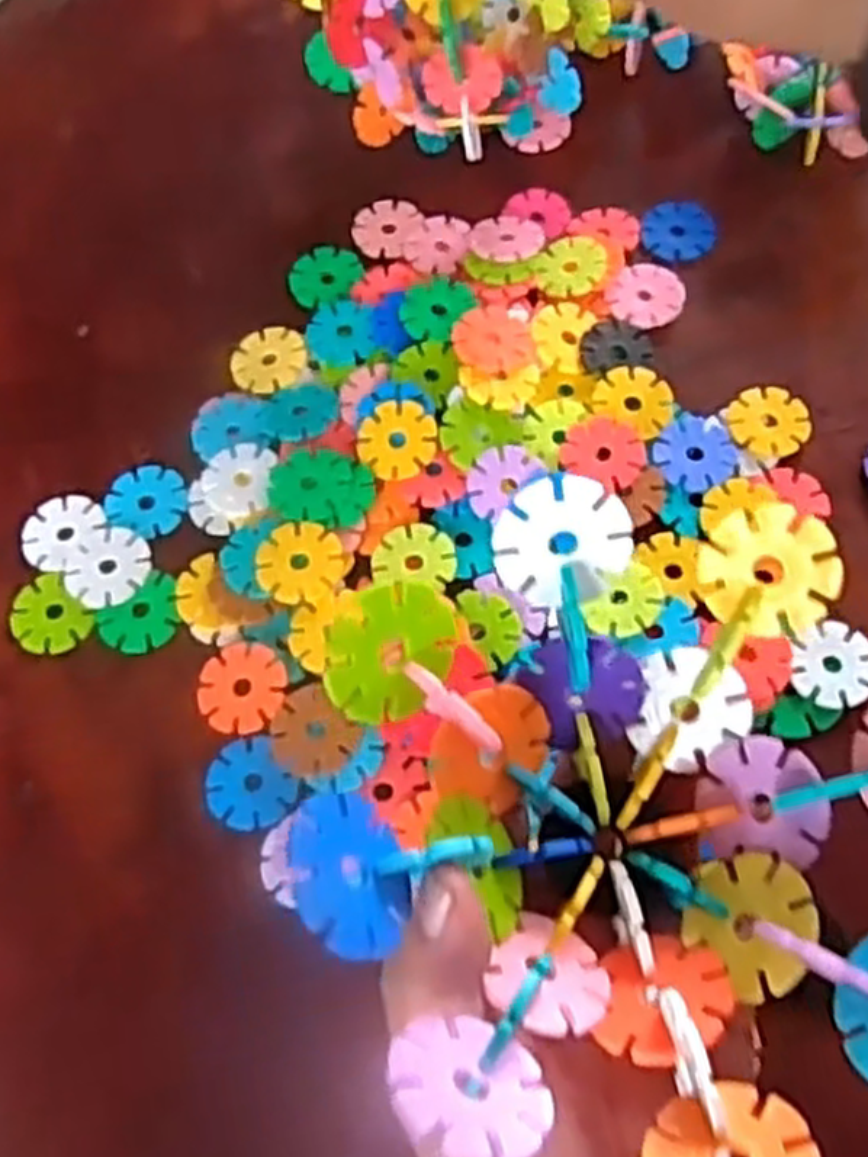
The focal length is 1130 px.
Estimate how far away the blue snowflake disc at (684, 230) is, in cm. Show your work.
Endpoints: (641, 233), (718, 234)
True span ≈ 3.4 cm
Apparent span = sqrt((718 - 641)^2 + (234 - 233)^2) = 77 px
Distance = focal length * true span / apparent span = 1130 * 3.4 / 77 = 49.9 cm
